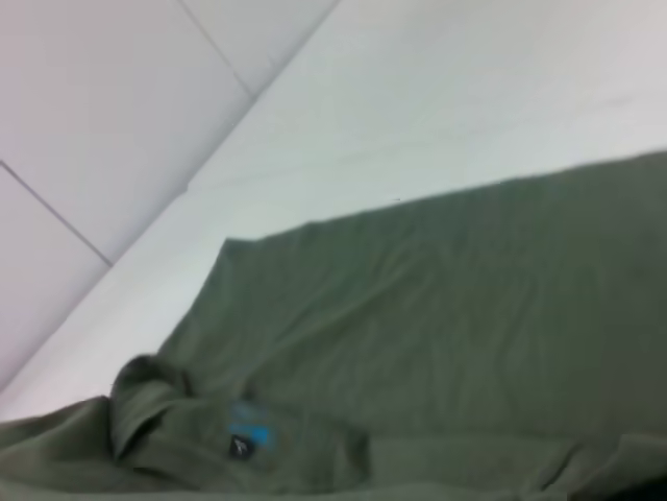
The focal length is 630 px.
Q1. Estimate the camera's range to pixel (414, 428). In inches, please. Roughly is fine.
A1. 15 inches.

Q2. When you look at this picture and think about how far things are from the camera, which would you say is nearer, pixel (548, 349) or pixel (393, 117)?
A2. Pixel (548, 349).

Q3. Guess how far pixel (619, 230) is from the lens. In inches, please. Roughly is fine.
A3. 15 inches.

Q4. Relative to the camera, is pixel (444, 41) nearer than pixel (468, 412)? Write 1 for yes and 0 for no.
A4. 0

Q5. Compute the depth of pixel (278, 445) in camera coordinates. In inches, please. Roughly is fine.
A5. 17 inches.

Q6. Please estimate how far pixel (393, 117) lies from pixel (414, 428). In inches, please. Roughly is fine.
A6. 17 inches.

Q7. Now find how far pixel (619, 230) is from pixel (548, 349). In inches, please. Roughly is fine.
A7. 4 inches.

